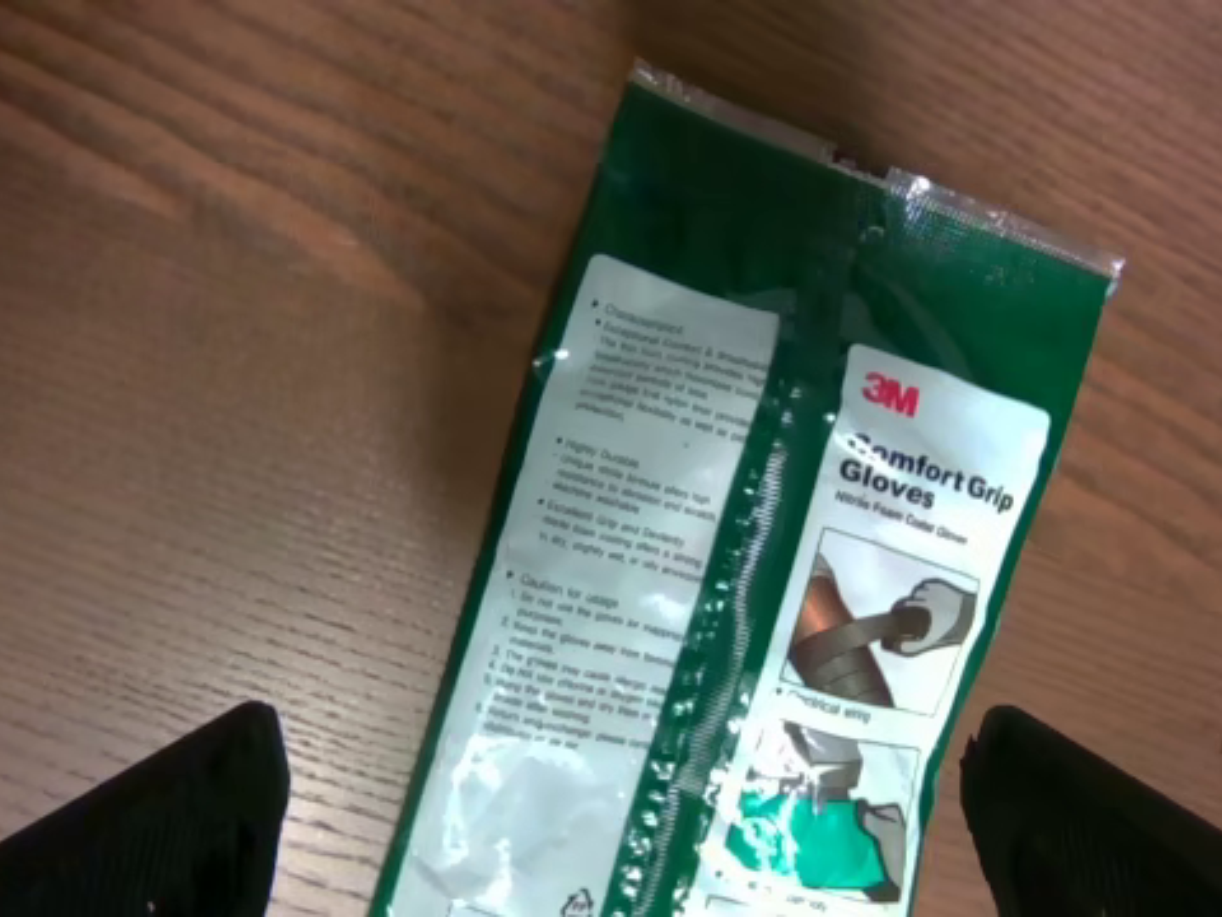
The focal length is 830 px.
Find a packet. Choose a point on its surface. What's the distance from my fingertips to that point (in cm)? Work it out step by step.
Where the fingertips would meet: pixel (611, 753), depth ~ 9.5 cm
Packet: pixel (821, 329), depth ~ 20.8 cm
Forward = object depth - fingertip depth = 20.8 - 9.5 = 11.3 cm
Right of the fingertips ~ 5.2 cm
Down from the fingertips ~ -6.7 cm
Total distance = sqrt(forward**2 + right**2 + down**2) = sqrt(11.3**2 + 5.2**2 + (-6.7)**2) = 14.1 cm
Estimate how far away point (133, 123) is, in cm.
19.4
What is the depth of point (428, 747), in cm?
19.9
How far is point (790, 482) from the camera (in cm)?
20.4
